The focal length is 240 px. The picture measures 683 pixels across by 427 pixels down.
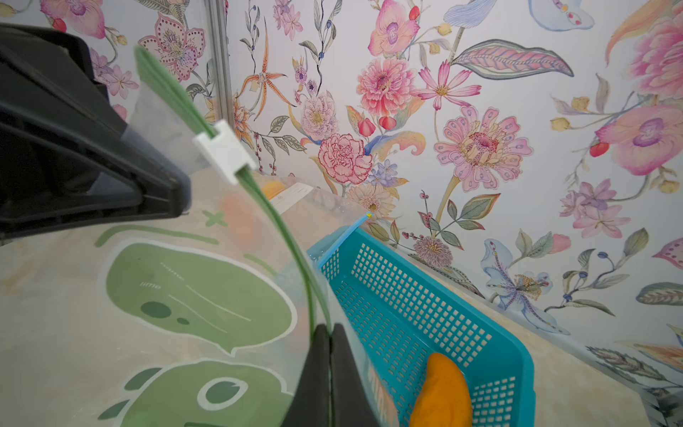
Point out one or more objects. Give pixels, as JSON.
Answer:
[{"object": "white slider", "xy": [223, 152]}]

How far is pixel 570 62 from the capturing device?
13.52 inches

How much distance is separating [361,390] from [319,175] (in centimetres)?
62.8

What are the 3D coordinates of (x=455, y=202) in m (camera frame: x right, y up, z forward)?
(0.259, 0.004, 0.509)

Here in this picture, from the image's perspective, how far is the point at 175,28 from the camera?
583 millimetres

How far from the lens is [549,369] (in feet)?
1.447

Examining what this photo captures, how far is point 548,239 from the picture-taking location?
44.7 cm

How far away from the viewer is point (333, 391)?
0.066m

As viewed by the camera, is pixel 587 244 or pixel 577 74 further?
pixel 587 244

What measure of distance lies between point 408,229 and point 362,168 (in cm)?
18.3

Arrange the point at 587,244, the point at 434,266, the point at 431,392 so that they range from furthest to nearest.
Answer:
the point at 434,266 > the point at 587,244 > the point at 431,392

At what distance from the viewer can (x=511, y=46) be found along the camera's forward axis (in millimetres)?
368

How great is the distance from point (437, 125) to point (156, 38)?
66.5 centimetres

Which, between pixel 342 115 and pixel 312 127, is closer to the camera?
pixel 342 115

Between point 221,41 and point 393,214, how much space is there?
637mm

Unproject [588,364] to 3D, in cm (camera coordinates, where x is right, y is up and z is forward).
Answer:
(52.3, -30.5, 49.0)

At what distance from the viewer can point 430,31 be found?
1.350 ft

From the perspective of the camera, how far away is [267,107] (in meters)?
0.681
